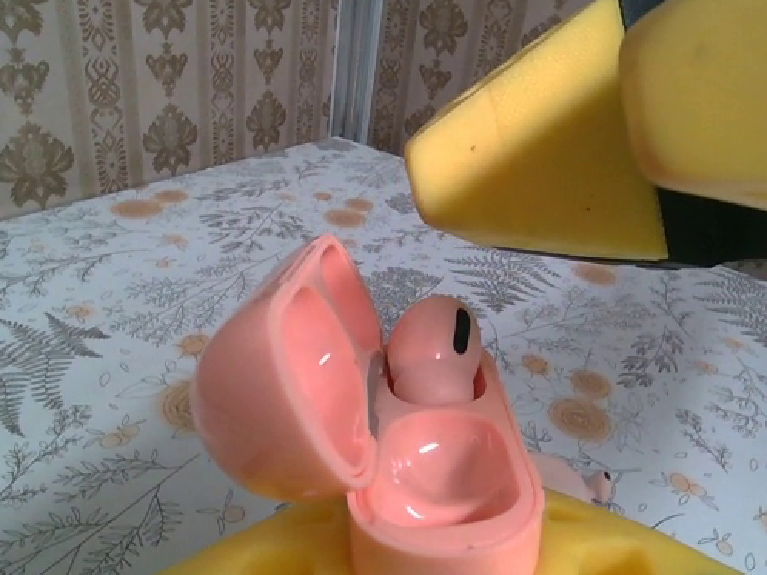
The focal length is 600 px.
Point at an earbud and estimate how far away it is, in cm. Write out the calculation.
Pixel: (435, 342)
Edge pixels: (387, 350), (481, 350)
Size in the image = 481 - 387 = 94 px
Real size ≈ 1.5 cm
Distance from the camera = focal length * real size / size in the image = 600 * 1.5 / 94 = 9.6 cm
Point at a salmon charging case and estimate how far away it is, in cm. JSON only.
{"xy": [305, 413], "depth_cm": 6.2}
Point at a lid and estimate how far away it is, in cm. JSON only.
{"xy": [288, 375], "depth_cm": 6.3}
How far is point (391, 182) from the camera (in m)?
0.680
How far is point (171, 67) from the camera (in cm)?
58.8
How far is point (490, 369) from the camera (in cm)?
9.5
